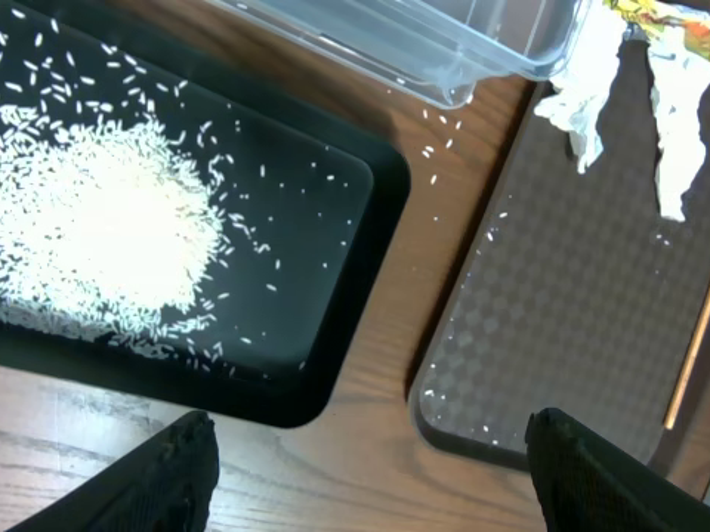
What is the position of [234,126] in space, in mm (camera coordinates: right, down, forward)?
(-73, -85, 295)

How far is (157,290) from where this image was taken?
0.30 meters

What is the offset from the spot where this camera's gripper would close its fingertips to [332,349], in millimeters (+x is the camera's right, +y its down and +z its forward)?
(-17, 21, 221)

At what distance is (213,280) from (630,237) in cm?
34.1

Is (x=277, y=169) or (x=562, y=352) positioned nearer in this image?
(x=277, y=169)

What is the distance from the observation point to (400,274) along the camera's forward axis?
347 mm

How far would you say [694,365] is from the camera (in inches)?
17.68

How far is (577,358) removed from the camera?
405 mm

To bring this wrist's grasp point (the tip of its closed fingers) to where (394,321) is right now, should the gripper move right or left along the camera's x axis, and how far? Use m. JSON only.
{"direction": "right", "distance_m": 0.027}

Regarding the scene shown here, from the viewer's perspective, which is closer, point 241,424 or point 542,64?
point 542,64

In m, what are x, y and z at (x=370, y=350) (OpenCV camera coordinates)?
(0.011, 0.062, 0.349)

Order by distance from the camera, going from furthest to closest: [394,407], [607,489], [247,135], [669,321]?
[669,321] > [394,407] > [247,135] > [607,489]

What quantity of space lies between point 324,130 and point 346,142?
0.02m

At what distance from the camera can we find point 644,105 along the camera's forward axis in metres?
0.39

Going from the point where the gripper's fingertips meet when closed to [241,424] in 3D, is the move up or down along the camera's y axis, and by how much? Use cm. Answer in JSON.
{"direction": "down", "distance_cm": 7.4}

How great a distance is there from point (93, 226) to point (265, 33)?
0.15 m

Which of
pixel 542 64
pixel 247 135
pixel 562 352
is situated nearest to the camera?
pixel 542 64

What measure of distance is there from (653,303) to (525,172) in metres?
0.18

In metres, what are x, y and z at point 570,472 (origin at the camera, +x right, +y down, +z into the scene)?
(0.035, 0.033, 0.076)

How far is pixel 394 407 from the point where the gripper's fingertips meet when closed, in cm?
27.8

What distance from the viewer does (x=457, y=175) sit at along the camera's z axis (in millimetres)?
348

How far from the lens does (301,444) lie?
344 mm

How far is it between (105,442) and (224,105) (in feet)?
0.73

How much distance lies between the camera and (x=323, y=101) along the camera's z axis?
31.1 cm

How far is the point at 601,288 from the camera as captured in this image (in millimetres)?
401

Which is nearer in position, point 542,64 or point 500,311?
point 542,64

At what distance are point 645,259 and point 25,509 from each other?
495mm
